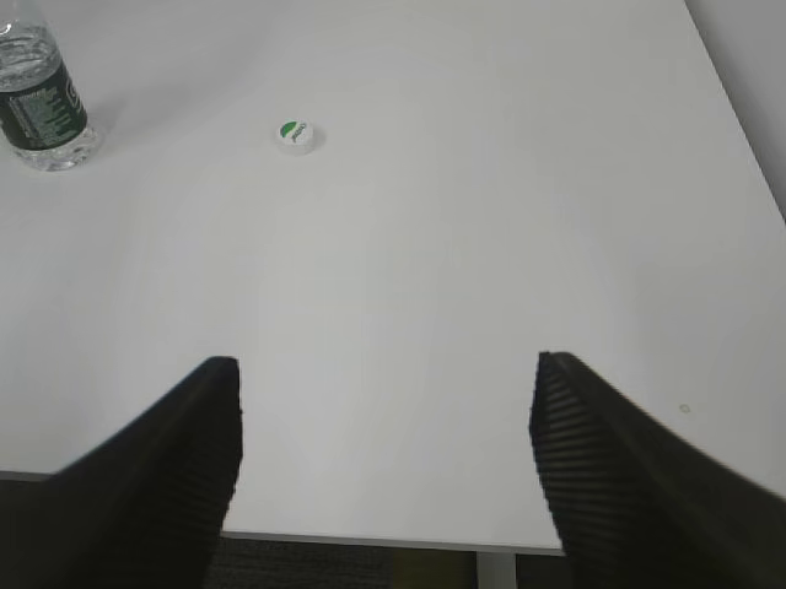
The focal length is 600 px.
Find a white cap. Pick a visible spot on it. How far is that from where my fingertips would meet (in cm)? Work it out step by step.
Where the fingertips would meet: pixel (390, 398), depth: about 12.1 cm
White cap: pixel (296, 134), depth: about 44.1 cm
Ahead = object depth - fingertip depth = 44.1 - 12.1 = 32.0 cm
Right of the fingertips: about -7.1 cm
Down from the fingertips: about -12.6 cm
Total distance = sqrt(ahead^2 + right^2 + down^2) = sqrt(32.0^2 + (-7.1)^2 + (-12.6)^2) = 35.1 cm
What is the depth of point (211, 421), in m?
0.10
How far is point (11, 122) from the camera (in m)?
0.41
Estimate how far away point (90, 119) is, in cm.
44.6
